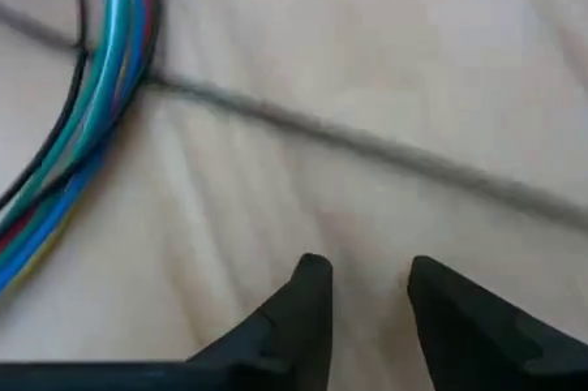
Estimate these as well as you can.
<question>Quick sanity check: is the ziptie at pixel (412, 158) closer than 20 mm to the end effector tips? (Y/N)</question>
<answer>N</answer>
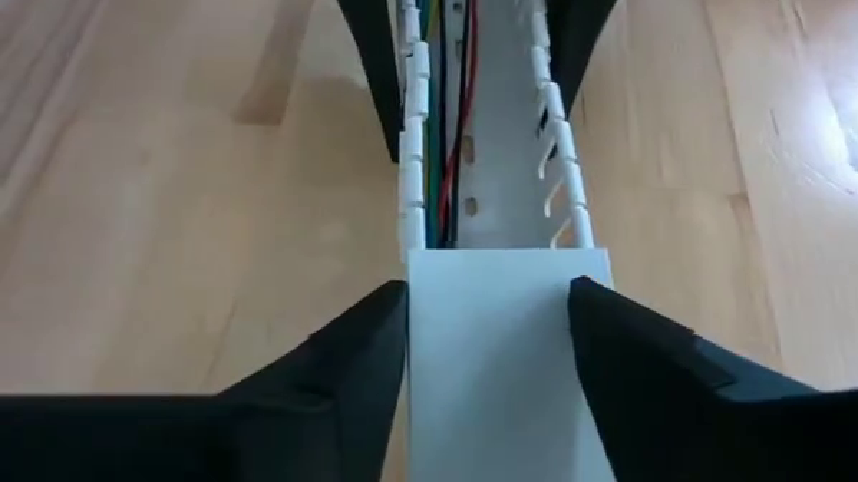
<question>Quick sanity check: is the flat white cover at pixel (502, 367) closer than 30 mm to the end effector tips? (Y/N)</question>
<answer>Y</answer>
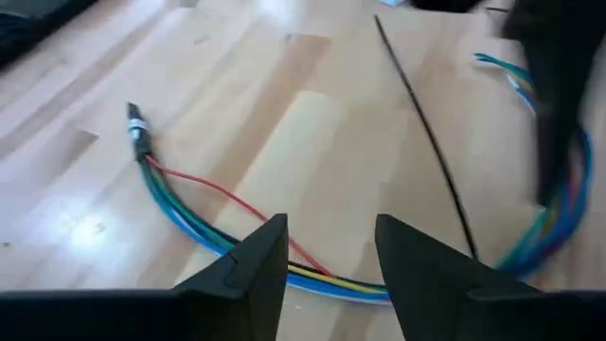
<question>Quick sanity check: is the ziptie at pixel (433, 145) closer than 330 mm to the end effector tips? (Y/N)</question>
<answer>Y</answer>
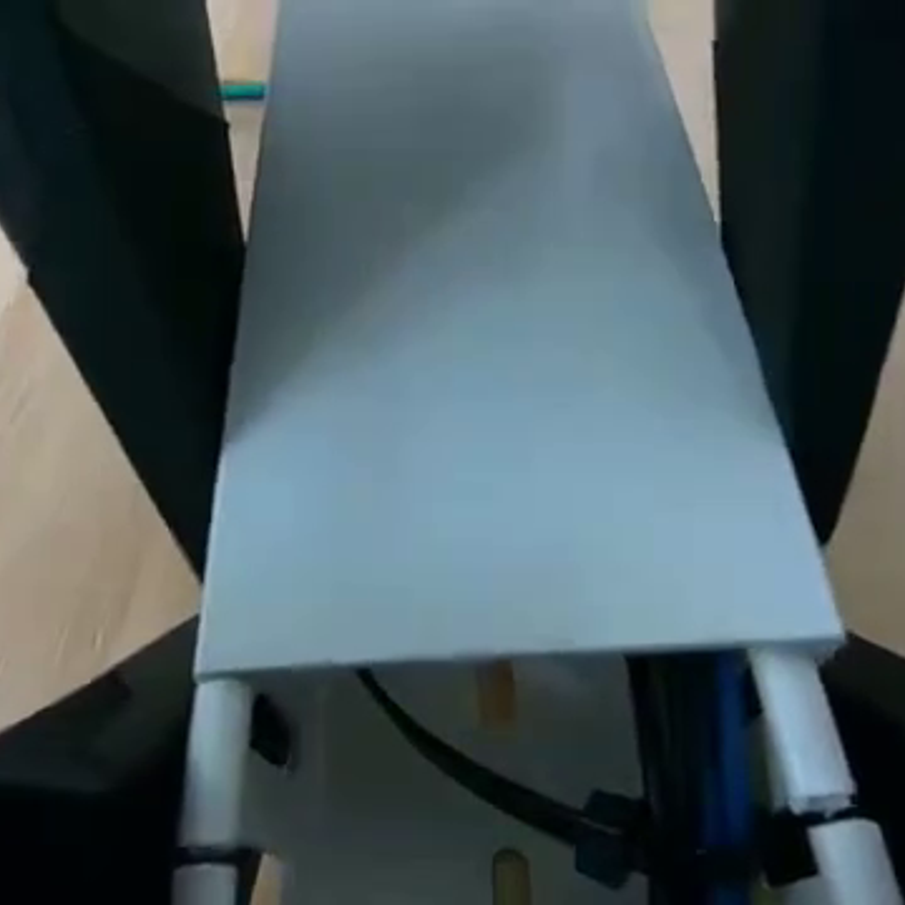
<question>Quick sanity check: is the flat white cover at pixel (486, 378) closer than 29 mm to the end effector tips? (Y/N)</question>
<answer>N</answer>
